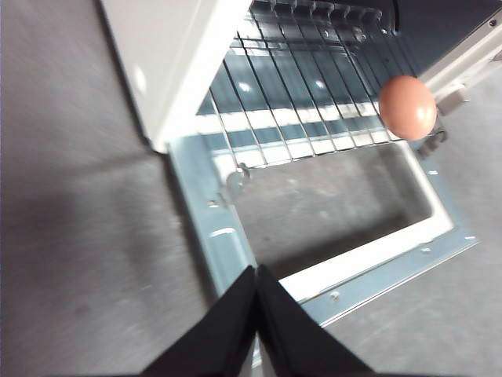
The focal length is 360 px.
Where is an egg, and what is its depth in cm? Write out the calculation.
Position in the image: (409, 113)
Edges: (407, 76), (407, 139)
Size in the image = 139 − 76 = 63 px
Actual size ≈ 6.1 cm
Depth = focal length × actual size / size in the image = 360 × 6.1 / 63 = 34.9 cm
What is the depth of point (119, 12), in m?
0.276
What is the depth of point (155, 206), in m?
0.282
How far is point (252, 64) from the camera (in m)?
0.371
